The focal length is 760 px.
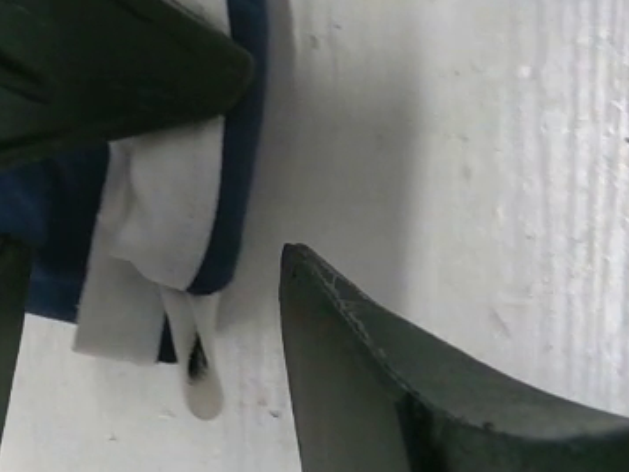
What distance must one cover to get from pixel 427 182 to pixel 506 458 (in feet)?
0.374

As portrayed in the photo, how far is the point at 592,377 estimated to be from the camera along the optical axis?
0.168 metres

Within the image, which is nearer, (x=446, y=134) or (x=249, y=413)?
(x=446, y=134)

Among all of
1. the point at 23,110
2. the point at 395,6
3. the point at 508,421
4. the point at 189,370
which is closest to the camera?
the point at 508,421

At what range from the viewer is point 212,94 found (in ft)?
0.430

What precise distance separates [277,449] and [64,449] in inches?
2.17

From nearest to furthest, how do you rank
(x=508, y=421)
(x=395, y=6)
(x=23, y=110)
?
(x=508, y=421)
(x=23, y=110)
(x=395, y=6)

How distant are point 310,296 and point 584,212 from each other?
0.068m

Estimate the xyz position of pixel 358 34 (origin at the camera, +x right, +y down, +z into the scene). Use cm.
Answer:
(0.8, -4.0, 15.3)

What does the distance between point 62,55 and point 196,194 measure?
0.128 feet

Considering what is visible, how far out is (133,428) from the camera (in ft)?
0.610

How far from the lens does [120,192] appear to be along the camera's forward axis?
0.482 feet

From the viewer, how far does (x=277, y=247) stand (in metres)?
0.168

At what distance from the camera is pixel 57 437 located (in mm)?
190

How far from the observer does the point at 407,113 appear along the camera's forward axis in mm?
157

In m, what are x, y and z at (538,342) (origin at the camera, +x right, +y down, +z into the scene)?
(0.044, 0.021, 0.167)

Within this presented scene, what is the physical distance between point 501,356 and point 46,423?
110 millimetres

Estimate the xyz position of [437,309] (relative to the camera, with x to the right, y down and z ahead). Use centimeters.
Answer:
(2.5, 1.5, 16.8)

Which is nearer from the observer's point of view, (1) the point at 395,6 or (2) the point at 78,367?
(1) the point at 395,6

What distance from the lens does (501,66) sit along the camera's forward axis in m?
0.152

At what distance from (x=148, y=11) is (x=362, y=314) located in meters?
0.058

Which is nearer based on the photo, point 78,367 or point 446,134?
point 446,134

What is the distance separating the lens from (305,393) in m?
0.118
